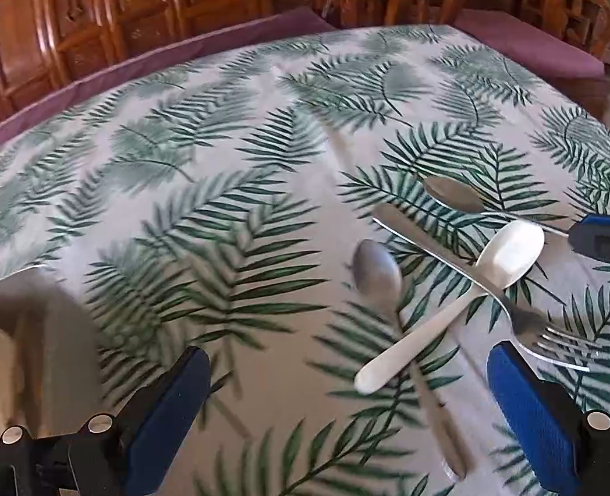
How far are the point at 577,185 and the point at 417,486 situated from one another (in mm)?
278

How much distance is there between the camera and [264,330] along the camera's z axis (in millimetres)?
197

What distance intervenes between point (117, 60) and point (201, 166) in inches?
37.68

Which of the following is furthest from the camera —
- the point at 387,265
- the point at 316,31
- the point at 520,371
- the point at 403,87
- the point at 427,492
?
the point at 316,31

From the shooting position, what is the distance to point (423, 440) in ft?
0.488

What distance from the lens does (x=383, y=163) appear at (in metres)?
0.279

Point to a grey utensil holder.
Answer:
(2, 318)

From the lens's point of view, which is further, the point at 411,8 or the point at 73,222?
the point at 411,8

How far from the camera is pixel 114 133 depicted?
0.367 meters

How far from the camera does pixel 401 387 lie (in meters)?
0.168

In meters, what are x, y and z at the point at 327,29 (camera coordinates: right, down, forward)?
(0.043, -0.574, 0.819)

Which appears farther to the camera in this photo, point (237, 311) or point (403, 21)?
point (403, 21)

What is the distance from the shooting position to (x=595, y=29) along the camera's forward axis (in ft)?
2.370

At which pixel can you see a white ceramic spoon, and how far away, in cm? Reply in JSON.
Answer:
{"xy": [444, 312], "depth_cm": 19.1}

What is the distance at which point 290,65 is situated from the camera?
0.425 metres

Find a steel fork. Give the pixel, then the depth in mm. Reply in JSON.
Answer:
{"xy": [525, 323], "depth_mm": 179}

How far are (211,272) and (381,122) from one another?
0.209 m

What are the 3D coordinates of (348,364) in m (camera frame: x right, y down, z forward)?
(0.022, 0.061, 0.180)

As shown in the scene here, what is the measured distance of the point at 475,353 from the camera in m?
0.174

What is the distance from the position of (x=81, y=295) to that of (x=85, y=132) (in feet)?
0.896
